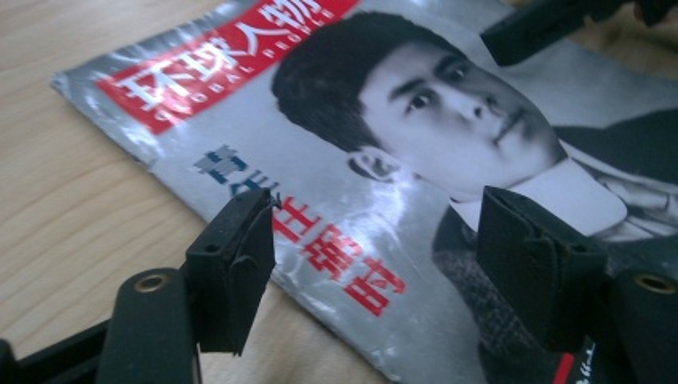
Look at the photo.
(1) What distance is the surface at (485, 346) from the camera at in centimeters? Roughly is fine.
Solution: 11
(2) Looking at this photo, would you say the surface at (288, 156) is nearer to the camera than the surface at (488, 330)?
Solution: nope
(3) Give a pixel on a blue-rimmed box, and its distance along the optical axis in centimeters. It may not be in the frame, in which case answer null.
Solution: null
